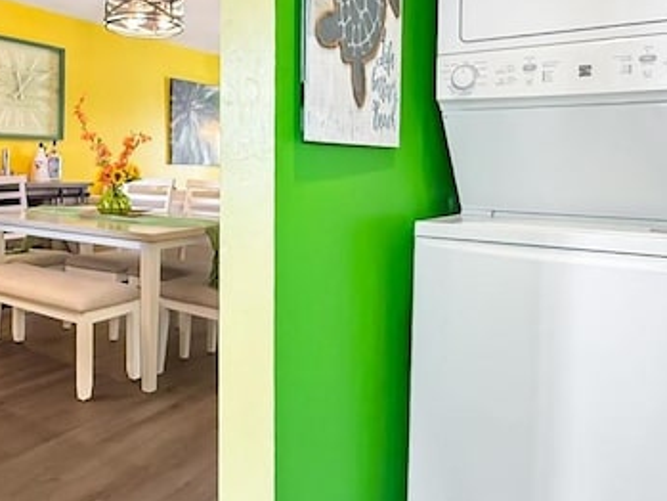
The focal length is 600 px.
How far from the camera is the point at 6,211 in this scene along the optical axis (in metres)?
3.48

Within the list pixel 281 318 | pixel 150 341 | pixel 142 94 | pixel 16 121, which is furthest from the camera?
pixel 142 94

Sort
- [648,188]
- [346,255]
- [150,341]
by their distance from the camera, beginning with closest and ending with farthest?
[346,255], [648,188], [150,341]

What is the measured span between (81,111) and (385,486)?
452cm

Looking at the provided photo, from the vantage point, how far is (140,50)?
565 centimetres

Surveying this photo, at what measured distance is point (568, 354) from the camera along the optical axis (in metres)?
1.39

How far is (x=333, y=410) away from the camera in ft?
4.36

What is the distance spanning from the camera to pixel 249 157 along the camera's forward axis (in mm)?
1032

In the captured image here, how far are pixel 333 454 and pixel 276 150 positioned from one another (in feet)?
2.25

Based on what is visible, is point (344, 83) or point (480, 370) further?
point (480, 370)

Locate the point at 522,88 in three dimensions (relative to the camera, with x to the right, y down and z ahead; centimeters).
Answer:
(45, -40, 148)

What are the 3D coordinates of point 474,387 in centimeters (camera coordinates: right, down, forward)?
(31, 30, 148)

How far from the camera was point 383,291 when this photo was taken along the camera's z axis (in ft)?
5.09

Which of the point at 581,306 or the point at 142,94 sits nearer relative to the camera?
the point at 581,306

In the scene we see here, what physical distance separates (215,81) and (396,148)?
6.05m

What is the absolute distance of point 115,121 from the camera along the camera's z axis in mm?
5477

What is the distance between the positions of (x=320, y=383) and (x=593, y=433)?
1.91 ft

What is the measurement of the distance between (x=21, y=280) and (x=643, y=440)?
2.52 meters

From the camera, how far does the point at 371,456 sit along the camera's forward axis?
1552 millimetres

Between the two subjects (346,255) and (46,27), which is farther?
(46,27)

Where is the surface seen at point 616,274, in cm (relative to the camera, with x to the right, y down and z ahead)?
(57, 4, 133)

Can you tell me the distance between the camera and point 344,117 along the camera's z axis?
1.22 m

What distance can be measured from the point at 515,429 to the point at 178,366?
2.06 metres
